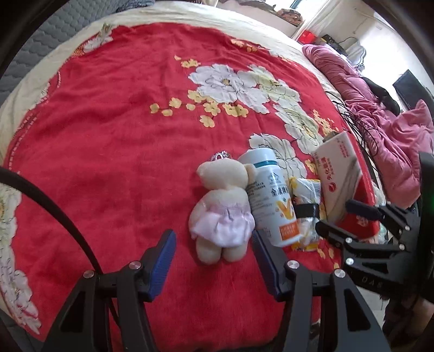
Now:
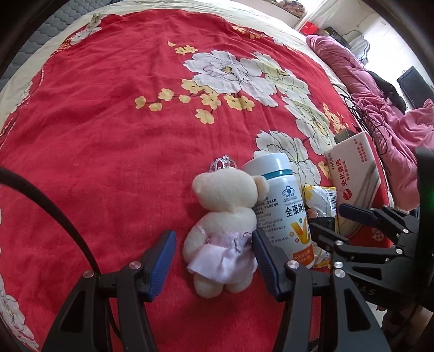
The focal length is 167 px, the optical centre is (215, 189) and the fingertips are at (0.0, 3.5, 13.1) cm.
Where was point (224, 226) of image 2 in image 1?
[220, 199]
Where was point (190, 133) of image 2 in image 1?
[195, 134]
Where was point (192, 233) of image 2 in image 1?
[196, 208]
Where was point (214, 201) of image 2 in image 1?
[213, 181]
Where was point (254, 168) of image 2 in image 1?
[246, 159]
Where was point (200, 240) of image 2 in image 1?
[202, 211]
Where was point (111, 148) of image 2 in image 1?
[133, 143]
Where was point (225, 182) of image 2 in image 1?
[221, 168]
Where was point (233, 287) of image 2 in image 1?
[230, 255]
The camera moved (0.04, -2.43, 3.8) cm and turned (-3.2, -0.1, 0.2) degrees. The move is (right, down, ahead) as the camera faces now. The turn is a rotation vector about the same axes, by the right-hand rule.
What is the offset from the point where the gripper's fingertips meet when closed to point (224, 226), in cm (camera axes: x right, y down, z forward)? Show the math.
Same point in image 1: (220, 199)
Lens distortion: small
Corrected for the turn = (220, 199) rotated by (3.2, 0.1, -0.2) degrees = (220, 190)
Disparity in y = 190 - 226 = -36 px
Pixels from centre = 190 - 189 = 1 px
Depth = (focal length * move down - pixels from centre * move ahead) / disparity = (167 * (-2.43) - 1 * 3.8) / (-36) = (-405.81 - 3.8) / (-36) = -409.61 / (-36) = 11.4 cm
Right of the camera = (x - centre x) * depth / focal length = (224 - 215) * 11.4 / 167 = 0.6 cm
Down from the camera = (y - centre y) * depth / focal length = (226 - 189) * 11.4 / 167 = 2.5 cm
Offset = (right, down, depth) - fingertips = (0.6, 2.5, 11.4) - (0.0, 3.5, 13.1) = (0.6, -1.0, -1.7) cm
Is that point where the fingertips would close? maybe
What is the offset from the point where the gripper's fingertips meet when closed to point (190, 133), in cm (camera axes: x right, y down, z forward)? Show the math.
Same point in image 1: (195, 134)
Lens distortion: small
Corrected for the turn = (195, 134) rotated by (3.2, 0.1, -0.2) degrees = (195, 124)
Disparity in y = 124 - 133 = -9 px, too small to triangulate
Estimated depth: about 15.9 cm
Right of the camera: about -2.5 cm
Down from the camera: about -5.6 cm
Offset = (right, down, depth) - fingertips = (-2.5, -5.6, 15.9) - (0.0, 3.5, 13.1) = (-2.5, -9.1, 2.8) cm
Is that point where the fingertips would close? no
